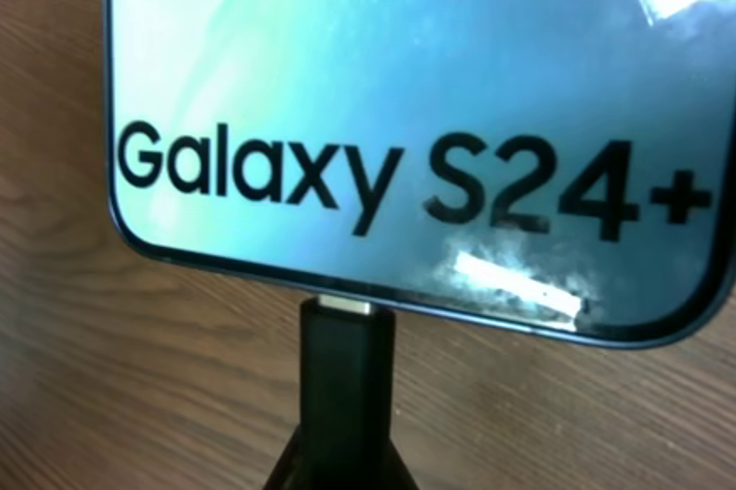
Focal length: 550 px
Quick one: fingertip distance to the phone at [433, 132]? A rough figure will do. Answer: 0.06 m.
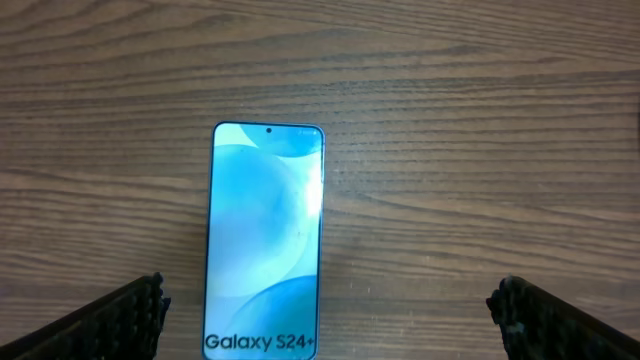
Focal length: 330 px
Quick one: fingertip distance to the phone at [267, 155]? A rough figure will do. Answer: 0.14 m.
